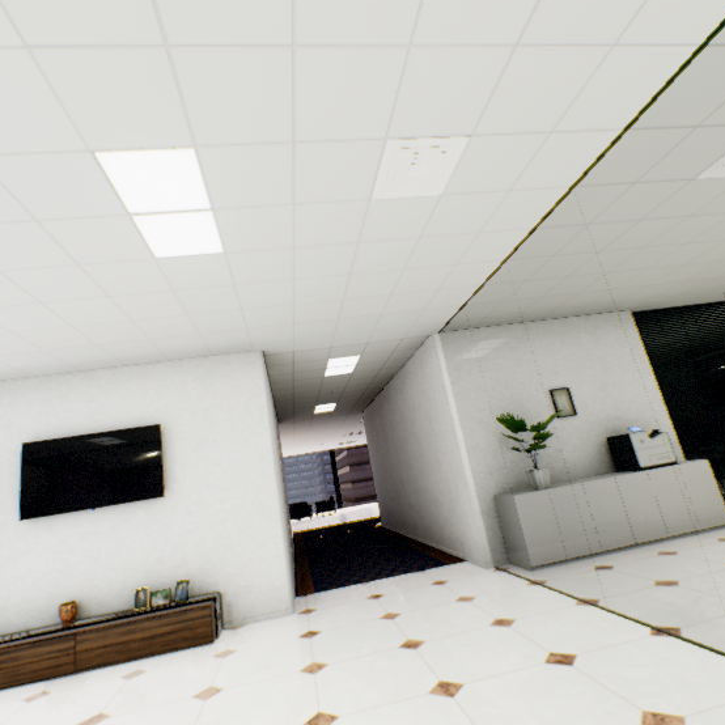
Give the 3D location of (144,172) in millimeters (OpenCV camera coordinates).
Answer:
(-1161, -1011, 2196)

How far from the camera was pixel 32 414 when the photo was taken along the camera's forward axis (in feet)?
15.0

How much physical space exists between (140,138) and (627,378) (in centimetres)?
643

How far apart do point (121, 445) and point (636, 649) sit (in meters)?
4.85

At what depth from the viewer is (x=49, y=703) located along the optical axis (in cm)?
310

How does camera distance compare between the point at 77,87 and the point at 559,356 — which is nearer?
the point at 77,87

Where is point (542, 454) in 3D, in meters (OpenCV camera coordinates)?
(2.33, 1.21, 5.54)

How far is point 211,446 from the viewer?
478cm

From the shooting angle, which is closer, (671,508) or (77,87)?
(77,87)

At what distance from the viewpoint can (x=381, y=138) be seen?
7.54 feet

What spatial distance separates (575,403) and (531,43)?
4.86m

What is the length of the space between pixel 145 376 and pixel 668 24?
5210mm

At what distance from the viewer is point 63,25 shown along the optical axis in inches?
58.9

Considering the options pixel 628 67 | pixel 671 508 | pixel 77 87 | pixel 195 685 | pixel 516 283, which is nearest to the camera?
pixel 77 87

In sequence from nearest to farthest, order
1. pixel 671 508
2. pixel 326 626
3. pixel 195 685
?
1. pixel 195 685
2. pixel 326 626
3. pixel 671 508

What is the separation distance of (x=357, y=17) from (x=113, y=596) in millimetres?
5220

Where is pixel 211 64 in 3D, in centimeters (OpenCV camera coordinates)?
(-63, -124, 174)

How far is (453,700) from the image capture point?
2.32 metres

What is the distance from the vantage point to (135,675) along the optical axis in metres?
3.38

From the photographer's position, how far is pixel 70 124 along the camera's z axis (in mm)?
1862

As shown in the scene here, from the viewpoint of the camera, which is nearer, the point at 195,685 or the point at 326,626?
the point at 195,685

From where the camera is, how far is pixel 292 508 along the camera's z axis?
16.3 metres

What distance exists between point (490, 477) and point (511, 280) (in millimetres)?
2453
